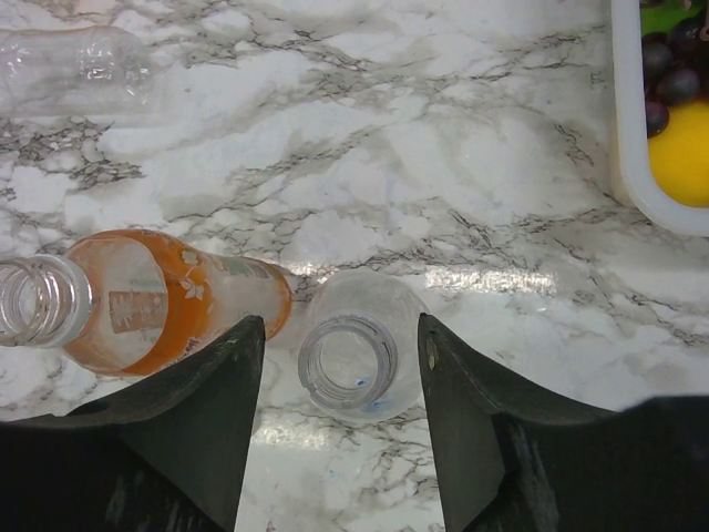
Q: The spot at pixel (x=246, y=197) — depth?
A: Around 13.9 inches.
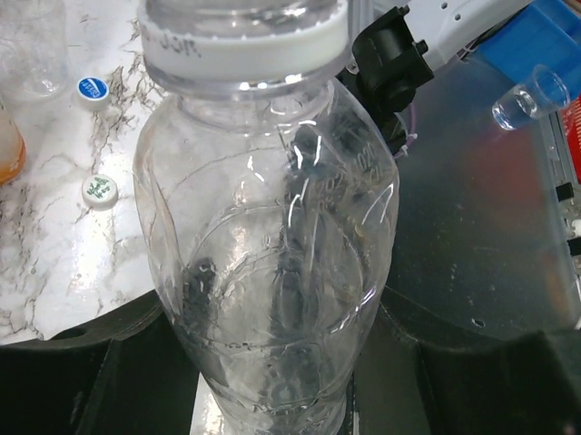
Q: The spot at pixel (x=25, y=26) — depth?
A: Around 14.1 inches.
